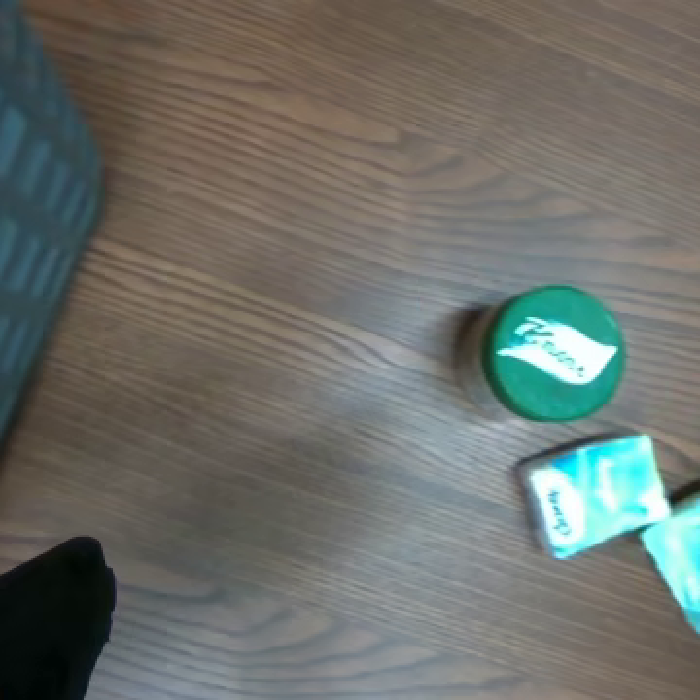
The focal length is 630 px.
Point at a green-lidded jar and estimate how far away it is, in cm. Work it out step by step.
Pixel: (543, 352)
Opposite edges: (542, 288), (542, 420)
Size in pixels = 420 − 288 = 132 px
Physical size ≈ 6.2 cm
Depth = focal length × physical size / size in pixels = 630 × 6.2 / 132 = 29.6 cm
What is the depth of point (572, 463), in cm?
35.4
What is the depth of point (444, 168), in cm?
38.6
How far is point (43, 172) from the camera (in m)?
0.253
